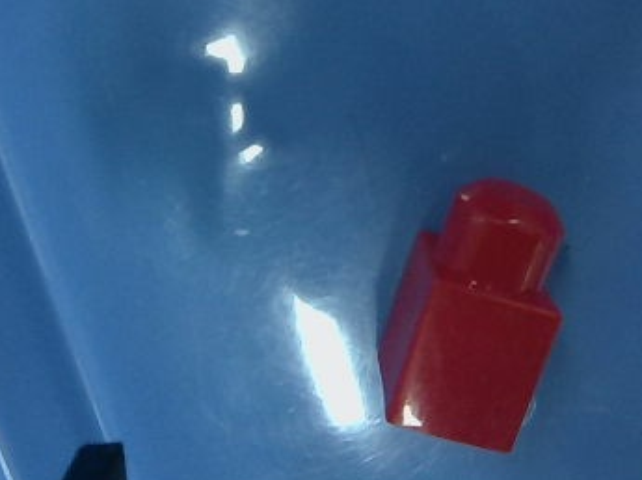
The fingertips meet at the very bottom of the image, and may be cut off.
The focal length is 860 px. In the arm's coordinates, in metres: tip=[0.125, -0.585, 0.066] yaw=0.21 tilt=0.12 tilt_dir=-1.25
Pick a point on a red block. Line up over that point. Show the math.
Red block: pixel (475, 322)
Spot straight below the gripper: (363, 313)
Error right in the image ~ 0.023 m
Error up in the image ~ 0.011 m
Image right, in the arm's axes = (cos(yaw), sin(yaw)) = (cos(0.21), sin(0.21)) = (0.978, 0.208)
Image up, in the arm's axes = (-sin(yaw), cos(yaw)) = (-0.208, 0.978)
Move = error right * image right + error up * image up = 0.023 * (0.978, 0.208) + 0.011 * (-0.208, 0.978) = (0.020, 0.016) m
New position = tip + move = (0.125, -0.585) + (0.020, 0.016) = (0.145, -0.569) m
Length of the move = sqrt(0.020**2 + 0.016**2) = 0.026 m
Lined up before moving (within 0.02 m)? 0.026 >= 0.02, so no
